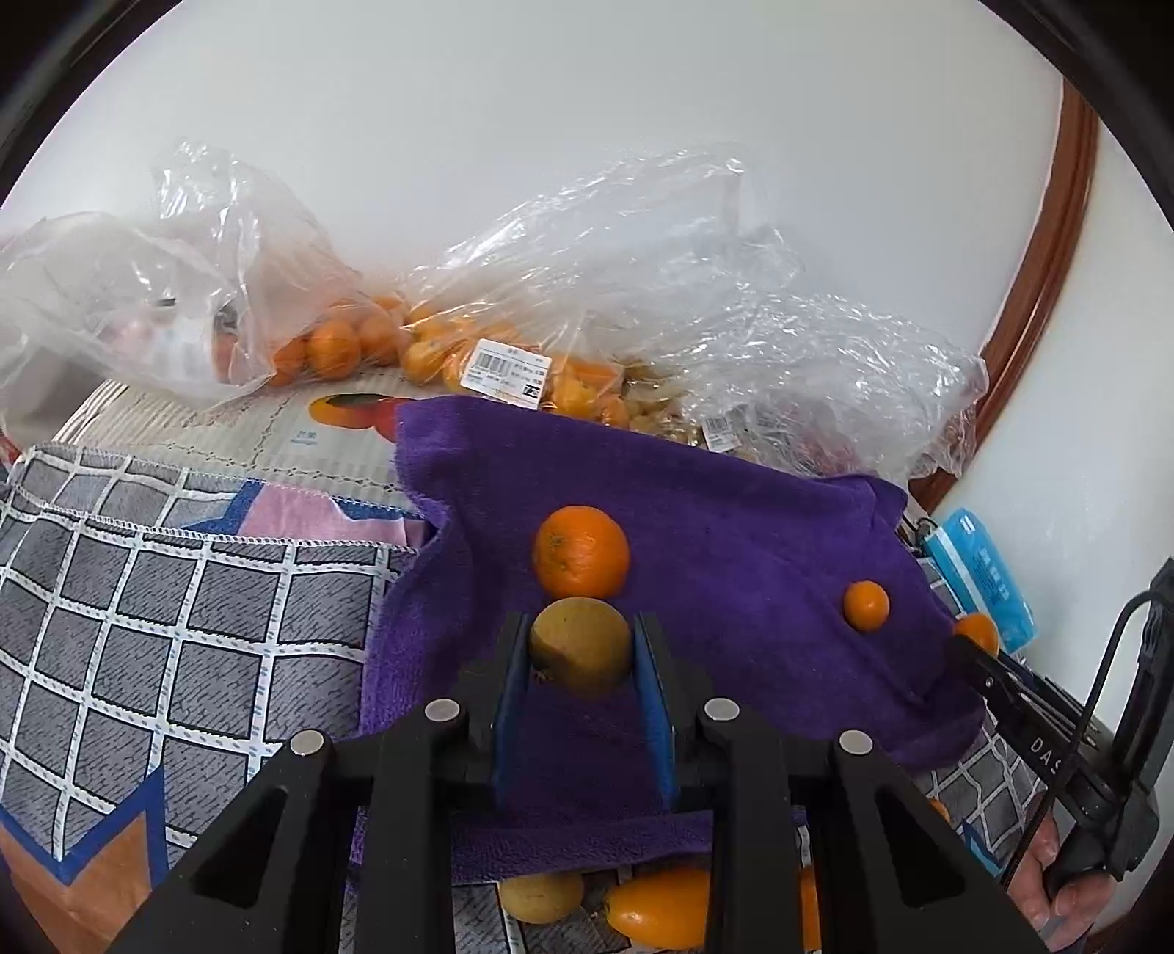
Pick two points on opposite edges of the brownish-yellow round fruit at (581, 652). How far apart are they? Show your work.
Real size ≈ 2.5 cm
Edges: (581, 597), (581, 695)
Apparent size = 695 − 597 = 98 px
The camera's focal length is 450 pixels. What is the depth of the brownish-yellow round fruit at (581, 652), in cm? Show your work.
Depth = focal length × real size / apparent size = 450 × 2.5 / 98 = 11.5 cm
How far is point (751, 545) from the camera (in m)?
0.266
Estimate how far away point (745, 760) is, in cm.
6.2
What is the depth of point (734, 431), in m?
0.303
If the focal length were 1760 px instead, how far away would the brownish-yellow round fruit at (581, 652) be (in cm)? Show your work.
Depth = focal length × real size / apparent size = 1760 × 2.5 / 98 = 44.9 cm
